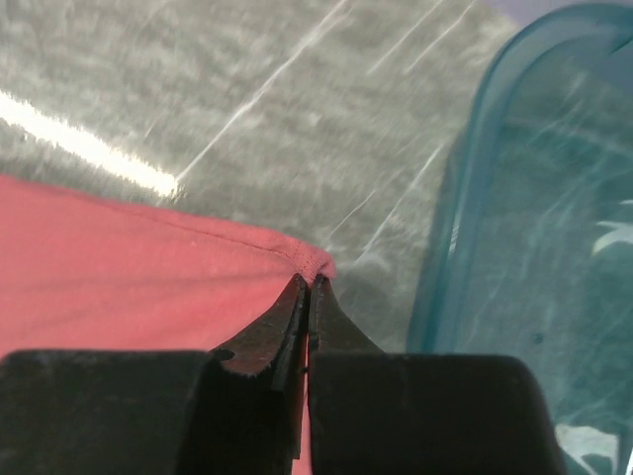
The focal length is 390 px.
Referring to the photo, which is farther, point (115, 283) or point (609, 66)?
point (609, 66)

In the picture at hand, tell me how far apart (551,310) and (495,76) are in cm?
18.4

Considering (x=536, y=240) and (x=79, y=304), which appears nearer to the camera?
(x=79, y=304)

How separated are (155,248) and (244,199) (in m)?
0.060

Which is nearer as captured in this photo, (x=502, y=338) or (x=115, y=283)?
(x=115, y=283)

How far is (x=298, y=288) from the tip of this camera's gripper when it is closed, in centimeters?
2.3

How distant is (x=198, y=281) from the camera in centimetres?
23.1

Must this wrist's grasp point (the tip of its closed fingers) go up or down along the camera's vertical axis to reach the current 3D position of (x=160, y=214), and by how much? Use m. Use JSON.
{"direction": "up", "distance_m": 0.031}

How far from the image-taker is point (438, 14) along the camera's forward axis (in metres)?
0.263

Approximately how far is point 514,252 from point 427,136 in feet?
0.340

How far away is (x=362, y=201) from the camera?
25.5 centimetres

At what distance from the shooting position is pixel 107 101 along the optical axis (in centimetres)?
22.7

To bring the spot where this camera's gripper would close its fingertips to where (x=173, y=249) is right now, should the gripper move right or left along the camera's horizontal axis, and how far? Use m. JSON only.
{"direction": "left", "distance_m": 0.084}

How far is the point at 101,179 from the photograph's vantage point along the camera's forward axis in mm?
227

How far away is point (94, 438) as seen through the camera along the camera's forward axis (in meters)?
0.030

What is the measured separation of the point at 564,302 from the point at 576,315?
14 mm

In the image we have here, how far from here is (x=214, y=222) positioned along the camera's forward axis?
236 mm

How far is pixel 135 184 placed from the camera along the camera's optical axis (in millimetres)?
230

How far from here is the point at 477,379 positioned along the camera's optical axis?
32mm

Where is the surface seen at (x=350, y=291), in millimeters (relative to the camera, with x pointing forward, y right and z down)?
(254, 17, 36)

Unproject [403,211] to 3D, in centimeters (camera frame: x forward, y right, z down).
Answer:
(26.0, 5.3, -1.6)

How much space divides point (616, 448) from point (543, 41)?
0.299 m

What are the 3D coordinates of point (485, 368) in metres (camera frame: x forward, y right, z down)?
(0.033, 0.014, 0.011)

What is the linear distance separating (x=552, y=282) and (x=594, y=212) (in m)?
0.063

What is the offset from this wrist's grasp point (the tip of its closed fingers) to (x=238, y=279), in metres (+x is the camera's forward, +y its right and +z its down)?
(0.083, -0.046, 0.008)
